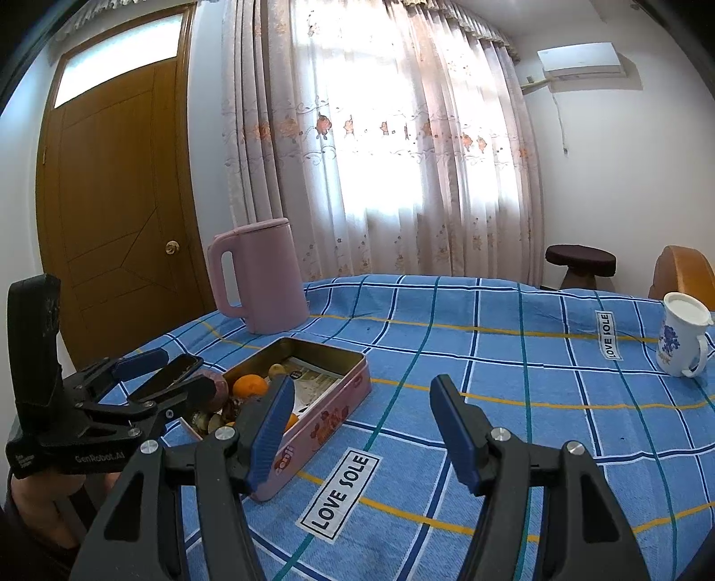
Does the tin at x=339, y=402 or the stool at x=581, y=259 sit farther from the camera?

The stool

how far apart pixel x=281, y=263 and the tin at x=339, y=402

32.3 centimetres

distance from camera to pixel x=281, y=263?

50.4 centimetres

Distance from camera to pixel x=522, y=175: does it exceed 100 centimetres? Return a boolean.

True

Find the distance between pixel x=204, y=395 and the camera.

14.1 centimetres

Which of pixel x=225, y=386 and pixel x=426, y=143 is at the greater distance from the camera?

Pixel x=426, y=143

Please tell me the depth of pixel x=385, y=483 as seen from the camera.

19.8 centimetres

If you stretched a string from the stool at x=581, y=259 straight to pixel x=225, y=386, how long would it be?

209.0 centimetres

